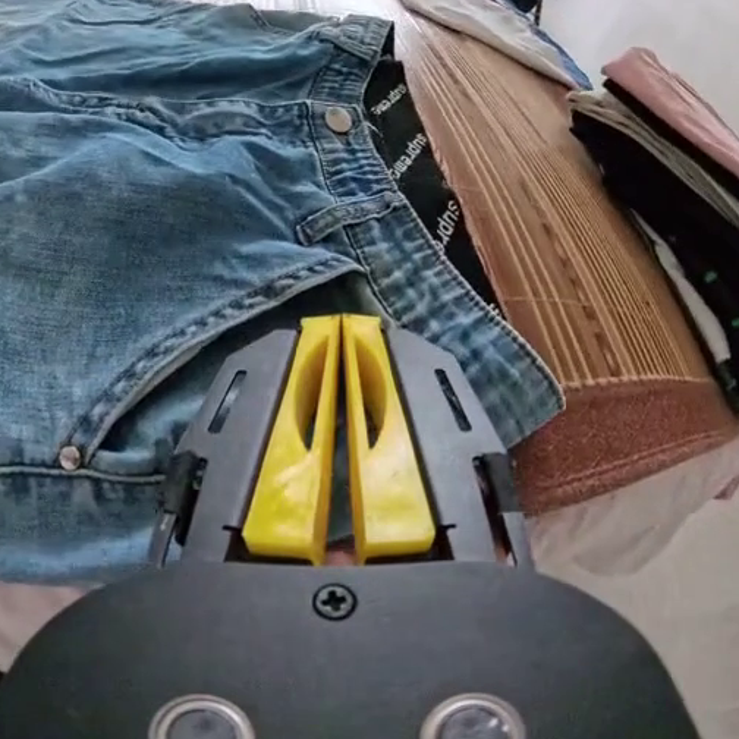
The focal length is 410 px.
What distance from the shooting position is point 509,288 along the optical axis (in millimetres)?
293

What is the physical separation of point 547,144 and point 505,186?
222mm

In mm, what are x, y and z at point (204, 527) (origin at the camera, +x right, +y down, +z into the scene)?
(-27, 27, 64)

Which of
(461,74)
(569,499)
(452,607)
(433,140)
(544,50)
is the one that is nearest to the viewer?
(452,607)

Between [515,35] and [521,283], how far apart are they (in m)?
0.894

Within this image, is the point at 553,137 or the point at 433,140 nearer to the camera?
the point at 433,140

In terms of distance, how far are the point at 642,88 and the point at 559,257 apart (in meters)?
0.345

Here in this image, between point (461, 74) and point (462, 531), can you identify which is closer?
point (462, 531)

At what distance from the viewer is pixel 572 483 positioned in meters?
0.249

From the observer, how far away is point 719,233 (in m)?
0.427

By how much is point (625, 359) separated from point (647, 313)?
0.372ft

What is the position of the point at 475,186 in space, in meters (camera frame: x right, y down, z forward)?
(0.098, -0.159, 0.339)

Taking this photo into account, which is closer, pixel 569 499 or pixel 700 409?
pixel 569 499

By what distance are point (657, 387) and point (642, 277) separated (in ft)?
0.564

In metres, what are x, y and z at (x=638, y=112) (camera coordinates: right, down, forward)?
(0.387, -0.332, 0.433)

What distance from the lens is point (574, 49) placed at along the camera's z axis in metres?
2.689

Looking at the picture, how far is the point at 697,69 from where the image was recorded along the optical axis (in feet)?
6.170

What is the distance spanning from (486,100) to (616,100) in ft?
0.682

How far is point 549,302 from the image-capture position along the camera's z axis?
0.307 metres

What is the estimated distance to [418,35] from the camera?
1.691ft

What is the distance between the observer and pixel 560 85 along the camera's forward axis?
776 mm

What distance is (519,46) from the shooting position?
0.723 meters

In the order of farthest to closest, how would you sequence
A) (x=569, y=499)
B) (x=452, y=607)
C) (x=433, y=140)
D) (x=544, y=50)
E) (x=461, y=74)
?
(x=544, y=50) > (x=461, y=74) > (x=433, y=140) > (x=569, y=499) > (x=452, y=607)
